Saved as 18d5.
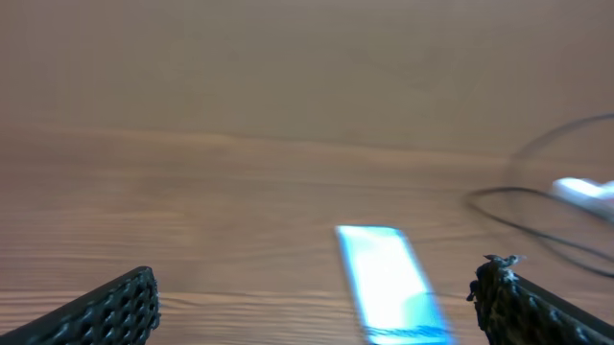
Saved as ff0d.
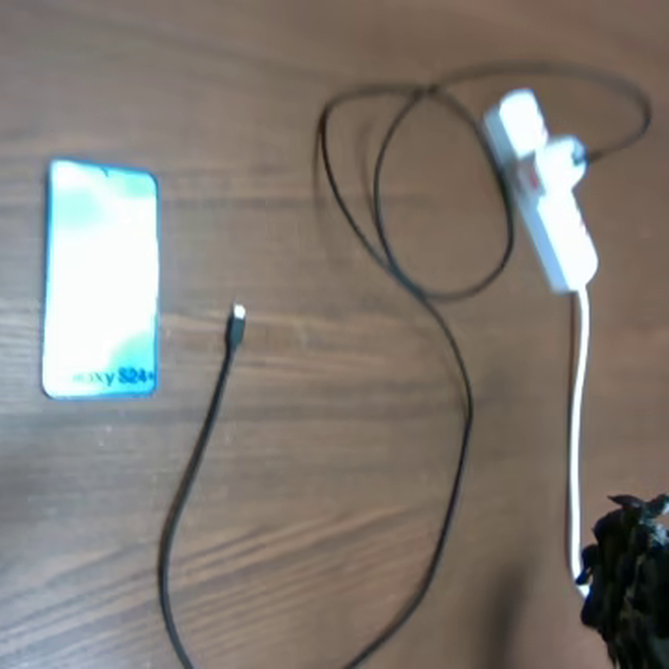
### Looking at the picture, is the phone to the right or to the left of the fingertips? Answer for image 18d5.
right

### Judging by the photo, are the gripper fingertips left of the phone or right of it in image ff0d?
right

